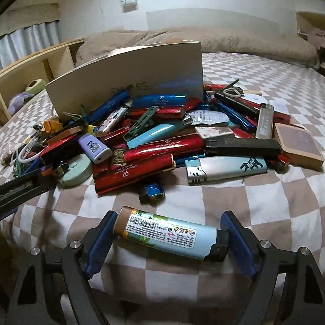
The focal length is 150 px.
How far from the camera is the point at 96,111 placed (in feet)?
0.76

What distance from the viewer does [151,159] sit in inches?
5.44

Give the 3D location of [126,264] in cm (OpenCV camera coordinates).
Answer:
(-2.9, 7.6, 9.7)

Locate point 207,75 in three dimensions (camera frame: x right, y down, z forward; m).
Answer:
(0.135, -0.269, 0.403)

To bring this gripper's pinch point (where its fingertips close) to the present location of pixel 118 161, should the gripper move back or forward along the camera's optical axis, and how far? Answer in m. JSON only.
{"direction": "forward", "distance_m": 0.037}

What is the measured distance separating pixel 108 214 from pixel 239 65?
0.72m

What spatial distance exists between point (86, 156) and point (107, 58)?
15.9cm

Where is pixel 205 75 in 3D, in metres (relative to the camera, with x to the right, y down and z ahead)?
(0.126, -0.268, 0.404)

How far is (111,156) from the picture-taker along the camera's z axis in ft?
0.56

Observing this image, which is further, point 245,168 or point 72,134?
point 72,134

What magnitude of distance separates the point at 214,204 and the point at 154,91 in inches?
7.79

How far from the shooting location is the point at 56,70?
0.90 meters

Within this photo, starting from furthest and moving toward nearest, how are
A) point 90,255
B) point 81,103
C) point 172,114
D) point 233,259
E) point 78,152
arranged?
point 81,103 → point 78,152 → point 172,114 → point 233,259 → point 90,255

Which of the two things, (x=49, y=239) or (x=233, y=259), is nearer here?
(x=233, y=259)

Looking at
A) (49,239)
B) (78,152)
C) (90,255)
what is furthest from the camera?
(78,152)

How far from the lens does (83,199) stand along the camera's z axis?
141 mm

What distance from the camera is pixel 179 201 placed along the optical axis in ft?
0.41

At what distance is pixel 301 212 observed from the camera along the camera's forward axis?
3.50 inches

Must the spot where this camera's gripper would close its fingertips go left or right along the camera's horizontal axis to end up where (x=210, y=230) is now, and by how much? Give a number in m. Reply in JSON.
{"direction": "right", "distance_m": 0.024}

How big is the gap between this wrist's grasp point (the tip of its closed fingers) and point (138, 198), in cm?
3.2

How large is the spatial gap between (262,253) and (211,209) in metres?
0.06

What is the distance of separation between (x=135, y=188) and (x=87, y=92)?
21.1 cm

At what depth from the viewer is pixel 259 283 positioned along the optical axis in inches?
1.54

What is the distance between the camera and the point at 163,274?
0.291 feet

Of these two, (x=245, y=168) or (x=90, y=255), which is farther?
(x=245, y=168)

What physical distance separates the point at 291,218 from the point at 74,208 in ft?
0.67

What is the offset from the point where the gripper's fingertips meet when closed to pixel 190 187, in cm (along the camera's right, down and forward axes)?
(1.7, -2.2, 0.7)
